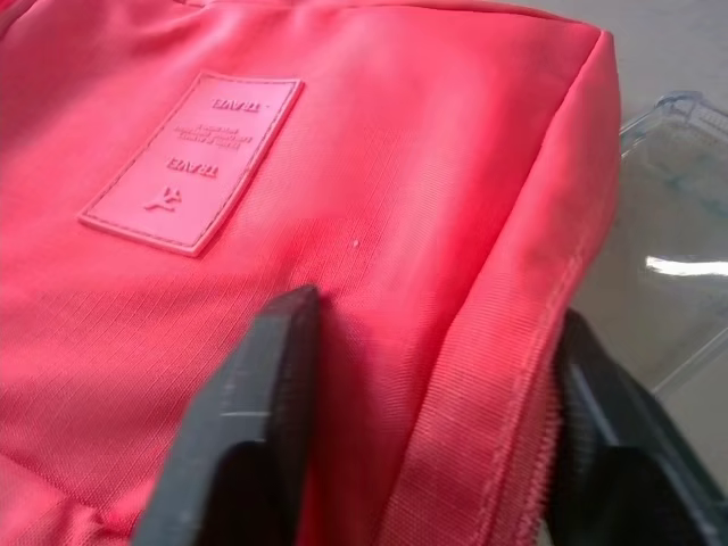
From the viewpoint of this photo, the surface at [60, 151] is 141 mm away.
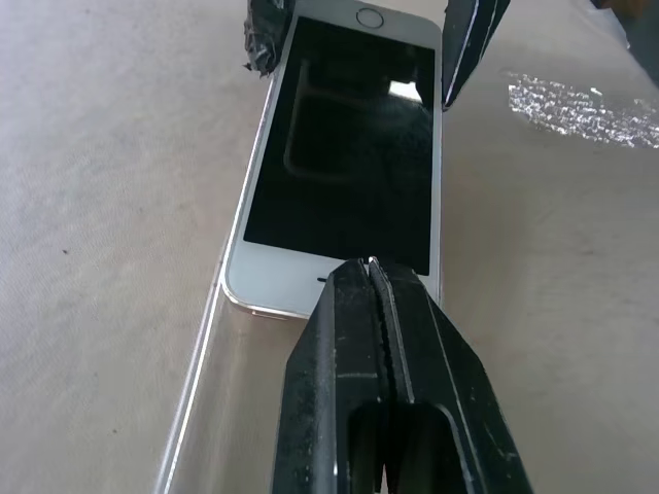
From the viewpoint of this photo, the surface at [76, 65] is 148 mm away.
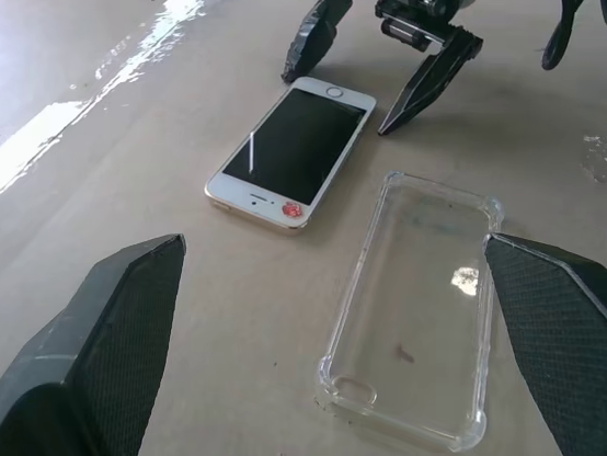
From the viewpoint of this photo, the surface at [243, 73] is 281 mm away.
